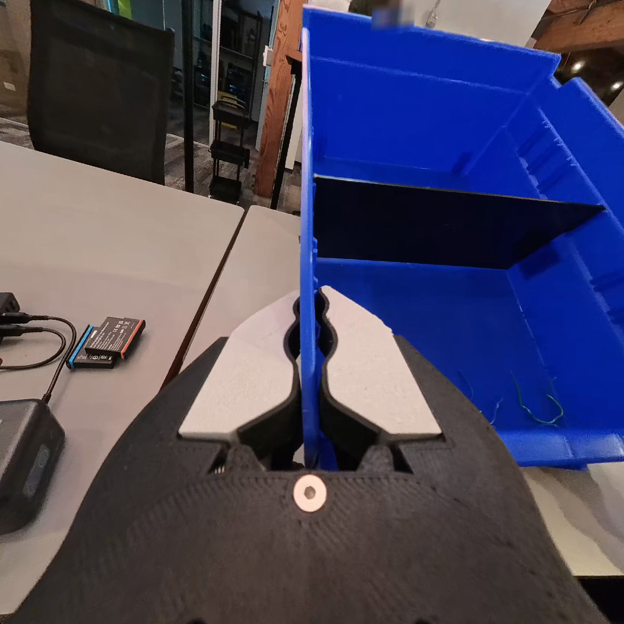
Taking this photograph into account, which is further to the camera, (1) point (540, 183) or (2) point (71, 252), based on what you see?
(2) point (71, 252)

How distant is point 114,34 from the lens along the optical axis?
2.414ft

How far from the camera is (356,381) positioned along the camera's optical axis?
3.02 inches

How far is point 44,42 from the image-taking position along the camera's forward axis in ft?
2.496

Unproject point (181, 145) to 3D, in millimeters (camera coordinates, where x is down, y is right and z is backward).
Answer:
(-2134, -1672, -3354)

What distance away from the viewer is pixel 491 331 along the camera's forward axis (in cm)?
20.6

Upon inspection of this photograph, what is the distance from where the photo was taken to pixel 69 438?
0.237 metres

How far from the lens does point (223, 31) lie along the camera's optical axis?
4086 millimetres

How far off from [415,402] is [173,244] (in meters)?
0.546

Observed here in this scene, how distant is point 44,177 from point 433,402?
82.6 centimetres

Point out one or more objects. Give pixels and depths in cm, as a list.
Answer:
- big blue plastic bin (439, 135): 25.7 cm

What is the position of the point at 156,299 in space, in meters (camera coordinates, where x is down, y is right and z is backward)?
(-0.018, -0.231, -0.388)

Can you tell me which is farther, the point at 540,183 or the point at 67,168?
the point at 67,168

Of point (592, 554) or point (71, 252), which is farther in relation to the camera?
point (71, 252)

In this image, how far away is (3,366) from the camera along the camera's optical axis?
264 millimetres

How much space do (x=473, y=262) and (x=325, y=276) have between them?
12.7 cm

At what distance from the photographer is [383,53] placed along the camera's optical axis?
0.675ft

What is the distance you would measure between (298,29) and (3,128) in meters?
2.621
